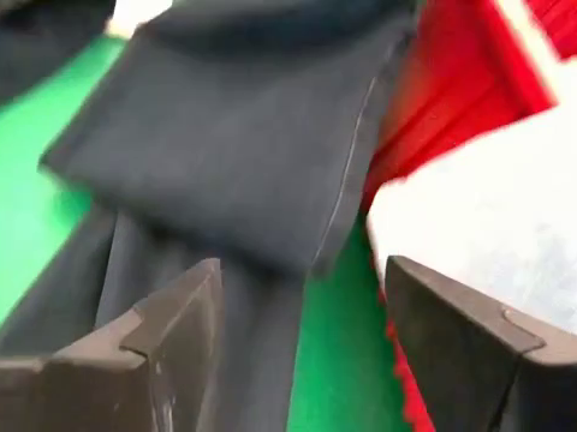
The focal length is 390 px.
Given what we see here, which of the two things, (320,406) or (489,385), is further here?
(320,406)

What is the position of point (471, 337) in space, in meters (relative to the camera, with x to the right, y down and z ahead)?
(0.032, 0.022, 0.071)

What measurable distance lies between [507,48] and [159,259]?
269 mm

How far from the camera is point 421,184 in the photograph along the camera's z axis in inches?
10.32

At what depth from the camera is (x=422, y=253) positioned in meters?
0.25

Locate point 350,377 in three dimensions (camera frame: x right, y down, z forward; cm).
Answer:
(5.0, 13.1, 32.0)

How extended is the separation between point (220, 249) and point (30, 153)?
0.17 meters

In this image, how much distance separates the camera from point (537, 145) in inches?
8.18

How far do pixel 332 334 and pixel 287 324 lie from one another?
0.164 feet

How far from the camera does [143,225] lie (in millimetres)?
279

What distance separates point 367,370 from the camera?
1.083ft

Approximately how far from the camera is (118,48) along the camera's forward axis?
0.37 meters

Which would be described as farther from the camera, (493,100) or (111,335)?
(493,100)

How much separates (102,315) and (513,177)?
254mm

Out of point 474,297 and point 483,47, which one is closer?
point 474,297

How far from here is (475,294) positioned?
0.275ft

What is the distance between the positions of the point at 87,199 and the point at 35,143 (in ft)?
0.21

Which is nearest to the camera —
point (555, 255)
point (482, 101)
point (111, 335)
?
point (111, 335)

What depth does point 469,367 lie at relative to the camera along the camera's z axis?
0.237 ft

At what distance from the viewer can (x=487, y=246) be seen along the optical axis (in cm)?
22.0

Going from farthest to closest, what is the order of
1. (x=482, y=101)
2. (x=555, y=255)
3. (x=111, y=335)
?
(x=482, y=101)
(x=555, y=255)
(x=111, y=335)

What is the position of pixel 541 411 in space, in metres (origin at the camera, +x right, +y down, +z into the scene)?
(0.036, 0.028, 0.057)

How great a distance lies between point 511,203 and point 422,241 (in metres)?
0.06
